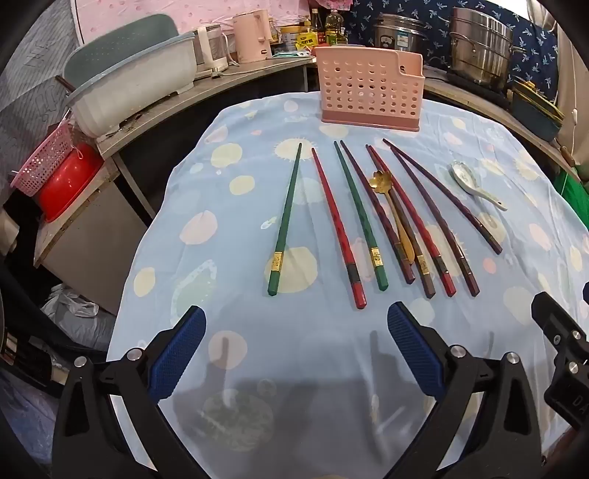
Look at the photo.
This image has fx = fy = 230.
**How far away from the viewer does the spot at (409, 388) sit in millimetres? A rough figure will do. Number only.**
121

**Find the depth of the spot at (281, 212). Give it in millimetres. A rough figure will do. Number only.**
241

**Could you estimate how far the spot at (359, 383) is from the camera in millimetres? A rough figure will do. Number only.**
131

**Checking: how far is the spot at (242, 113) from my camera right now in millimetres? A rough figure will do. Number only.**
418

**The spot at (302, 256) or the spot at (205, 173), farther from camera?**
spot at (205, 173)

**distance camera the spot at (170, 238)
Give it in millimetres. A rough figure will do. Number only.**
233

